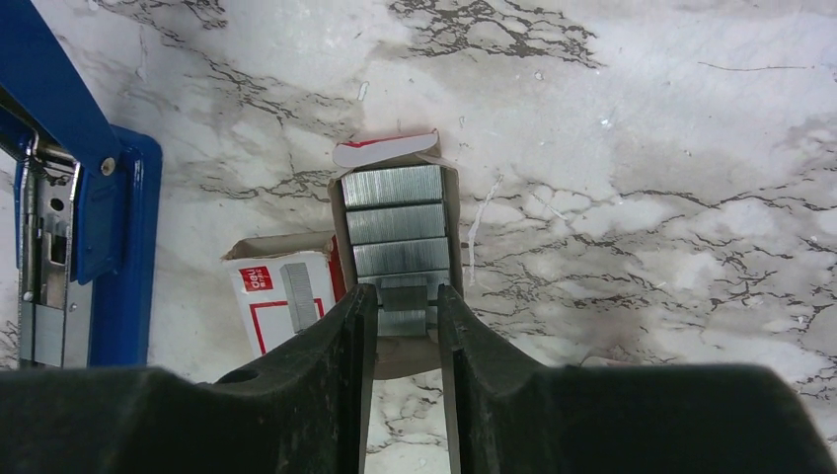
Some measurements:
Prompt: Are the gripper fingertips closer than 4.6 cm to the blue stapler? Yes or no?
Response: no

